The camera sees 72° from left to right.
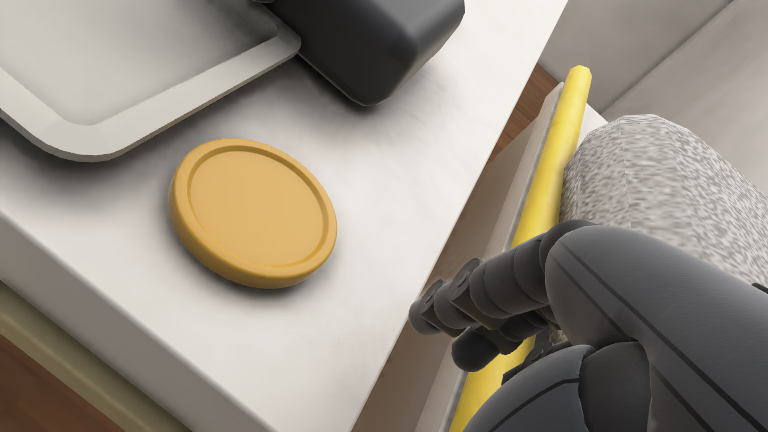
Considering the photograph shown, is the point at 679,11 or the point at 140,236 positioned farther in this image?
the point at 679,11

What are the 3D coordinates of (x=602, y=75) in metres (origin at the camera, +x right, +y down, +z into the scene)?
(1.208, -0.777, 2.937)

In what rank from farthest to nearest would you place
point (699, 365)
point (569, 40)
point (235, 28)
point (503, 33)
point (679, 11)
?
point (569, 40)
point (679, 11)
point (503, 33)
point (235, 28)
point (699, 365)

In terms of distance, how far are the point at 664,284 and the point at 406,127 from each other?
0.28 m

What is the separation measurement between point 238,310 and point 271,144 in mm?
97

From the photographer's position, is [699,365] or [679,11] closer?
[699,365]

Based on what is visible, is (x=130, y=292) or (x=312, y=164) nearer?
(x=130, y=292)

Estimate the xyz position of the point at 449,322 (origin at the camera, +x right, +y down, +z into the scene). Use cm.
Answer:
(2.3, 3.7, 18.4)

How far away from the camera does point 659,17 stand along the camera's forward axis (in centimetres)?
269.2

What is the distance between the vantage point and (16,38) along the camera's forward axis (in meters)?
0.22

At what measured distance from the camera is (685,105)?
2.13 metres

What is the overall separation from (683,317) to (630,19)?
3114mm

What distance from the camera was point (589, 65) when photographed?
2935mm

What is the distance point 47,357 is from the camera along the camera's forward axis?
20.1 cm

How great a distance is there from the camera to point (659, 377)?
0.07 meters

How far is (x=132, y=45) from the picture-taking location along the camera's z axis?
0.25 meters

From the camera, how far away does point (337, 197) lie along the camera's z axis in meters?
0.28

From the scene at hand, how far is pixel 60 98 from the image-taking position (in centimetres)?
21.4

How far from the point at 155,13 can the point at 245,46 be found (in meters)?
0.05

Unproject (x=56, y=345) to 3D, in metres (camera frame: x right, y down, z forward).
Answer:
(-0.124, 0.049, 0.202)

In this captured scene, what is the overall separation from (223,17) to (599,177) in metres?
0.26

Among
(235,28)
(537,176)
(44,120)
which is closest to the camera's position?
(44,120)

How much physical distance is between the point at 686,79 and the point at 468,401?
252.7cm
